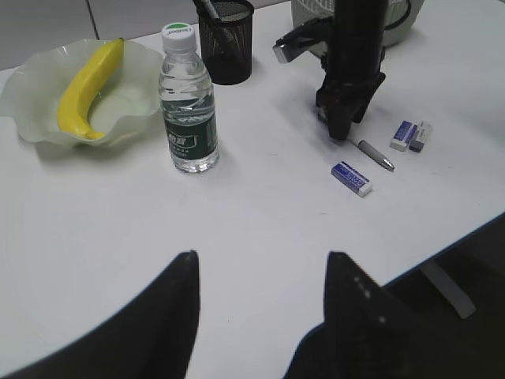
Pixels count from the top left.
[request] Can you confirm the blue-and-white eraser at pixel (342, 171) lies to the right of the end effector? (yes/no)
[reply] Yes
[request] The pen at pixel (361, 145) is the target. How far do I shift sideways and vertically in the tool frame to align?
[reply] The alignment correction needed for the pen at pixel (361, 145) in the gripper's frame is 13.7 centimeters to the right and 7.0 centimeters down.
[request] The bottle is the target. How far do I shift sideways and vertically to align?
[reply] Go 7.2 centimeters to the left and 1.2 centimeters up.
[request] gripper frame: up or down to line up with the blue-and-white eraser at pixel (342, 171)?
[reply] To aim directly at the blue-and-white eraser at pixel (342, 171), the end effector must shift, in its own frame, down.
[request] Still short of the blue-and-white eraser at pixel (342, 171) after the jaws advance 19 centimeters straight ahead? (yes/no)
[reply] Yes
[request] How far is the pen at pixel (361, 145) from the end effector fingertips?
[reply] About 41.8 centimeters.
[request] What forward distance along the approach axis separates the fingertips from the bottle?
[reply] Roughly 29.9 centimeters.
